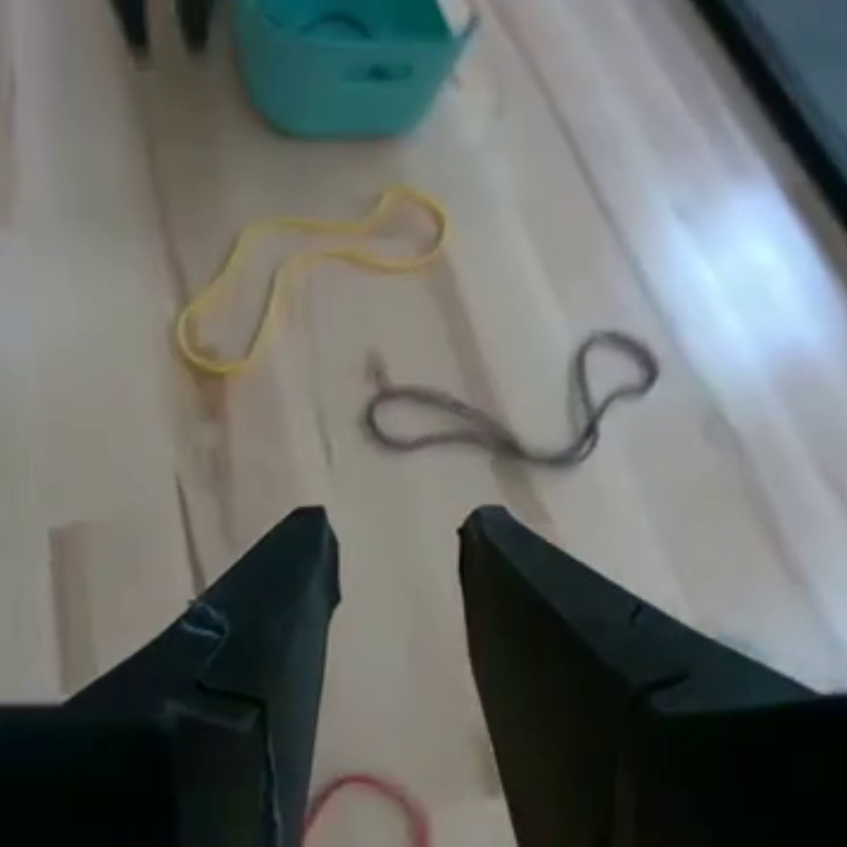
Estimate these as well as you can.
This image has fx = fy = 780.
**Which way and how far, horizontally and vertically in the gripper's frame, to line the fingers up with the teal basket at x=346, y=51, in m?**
It's 0.005 m to the left and 0.085 m up in the gripper's frame.

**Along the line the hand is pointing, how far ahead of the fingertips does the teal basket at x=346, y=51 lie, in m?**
0.251 m or so.

